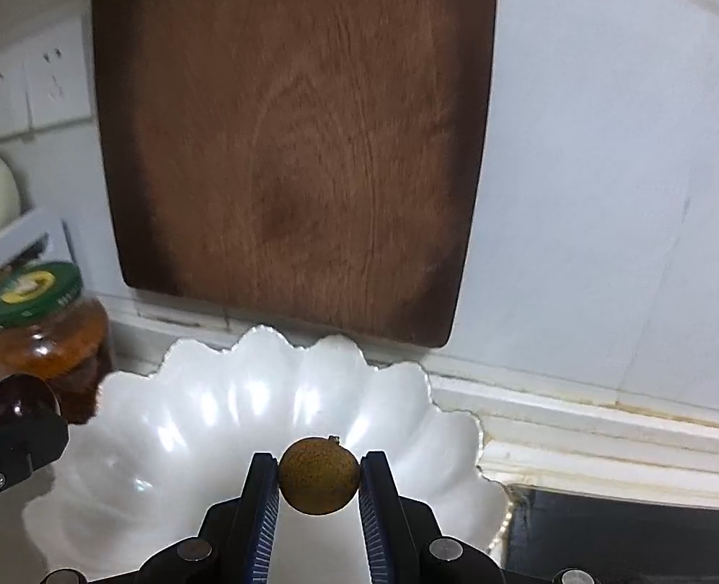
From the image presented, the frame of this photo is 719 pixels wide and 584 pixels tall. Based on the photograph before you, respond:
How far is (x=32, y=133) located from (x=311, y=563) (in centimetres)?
43.6

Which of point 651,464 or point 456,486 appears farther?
point 651,464

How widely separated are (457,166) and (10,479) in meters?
0.245

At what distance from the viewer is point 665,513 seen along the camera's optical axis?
266mm

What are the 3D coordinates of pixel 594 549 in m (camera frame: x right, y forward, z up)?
(0.174, 0.247, -0.175)

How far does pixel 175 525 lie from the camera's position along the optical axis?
24.7 centimetres

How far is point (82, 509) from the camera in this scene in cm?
21.7

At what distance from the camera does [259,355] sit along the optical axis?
13.18 inches

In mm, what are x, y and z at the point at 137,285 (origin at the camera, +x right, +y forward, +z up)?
(-183, 337, 9)

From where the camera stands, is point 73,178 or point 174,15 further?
point 73,178

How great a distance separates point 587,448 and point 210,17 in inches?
16.53

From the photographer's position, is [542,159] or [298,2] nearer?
[298,2]

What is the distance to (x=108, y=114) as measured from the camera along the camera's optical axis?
0.877 ft

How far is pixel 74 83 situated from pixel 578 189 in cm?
38.2

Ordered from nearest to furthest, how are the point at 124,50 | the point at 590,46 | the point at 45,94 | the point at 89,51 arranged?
the point at 590,46 < the point at 124,50 < the point at 89,51 < the point at 45,94

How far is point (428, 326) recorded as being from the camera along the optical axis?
0.285 m

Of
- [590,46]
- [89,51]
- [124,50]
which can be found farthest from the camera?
[89,51]

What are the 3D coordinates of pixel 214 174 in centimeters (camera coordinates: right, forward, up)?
(-9.3, 27.4, 7.9)

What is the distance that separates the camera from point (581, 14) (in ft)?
0.652

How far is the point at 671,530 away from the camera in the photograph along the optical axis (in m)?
0.251

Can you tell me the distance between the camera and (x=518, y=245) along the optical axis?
282 mm

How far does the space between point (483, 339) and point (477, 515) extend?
0.441 ft

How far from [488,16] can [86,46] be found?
290 millimetres
